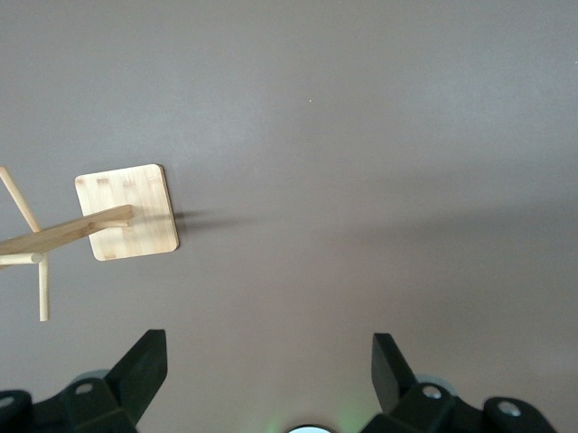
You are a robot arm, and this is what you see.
The surface at (123,381) from the surface at (9,175), distance?
0.382m.

Estimate the camera's range to the surface at (181,366).
0.693m.

How far does the surface at (428,137) lie from the point of view of this shot?
0.593m.

What is the distance between the surface at (439,398) and the surface at (235,331), measured point to point?
0.613m.

Next: the surface at (439,398) or the surface at (235,331), which is closer to the camera?
The surface at (439,398).

I want to know how far the surface at (291,382) is from the camera.
0.692m.

